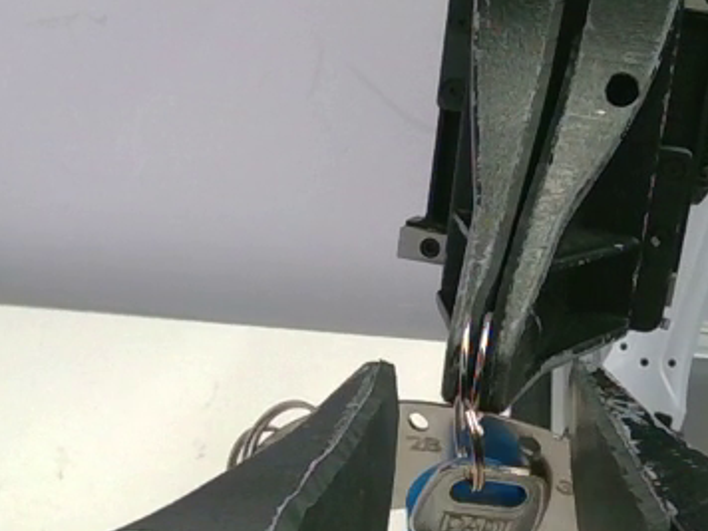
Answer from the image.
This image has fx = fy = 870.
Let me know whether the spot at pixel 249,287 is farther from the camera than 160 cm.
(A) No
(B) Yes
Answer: (A)
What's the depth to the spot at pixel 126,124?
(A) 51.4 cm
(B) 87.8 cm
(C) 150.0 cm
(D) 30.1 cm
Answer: (B)
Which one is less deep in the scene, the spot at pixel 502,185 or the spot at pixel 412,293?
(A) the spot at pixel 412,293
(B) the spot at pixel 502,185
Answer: (B)
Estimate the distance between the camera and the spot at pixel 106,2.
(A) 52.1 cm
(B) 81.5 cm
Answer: (B)
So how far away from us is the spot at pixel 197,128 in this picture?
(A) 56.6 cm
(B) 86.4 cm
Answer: (B)
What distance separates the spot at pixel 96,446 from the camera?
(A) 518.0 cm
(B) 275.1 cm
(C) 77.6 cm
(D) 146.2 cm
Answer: (C)
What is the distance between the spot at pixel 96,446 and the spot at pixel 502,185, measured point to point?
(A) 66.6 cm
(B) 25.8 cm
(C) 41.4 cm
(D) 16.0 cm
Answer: (A)
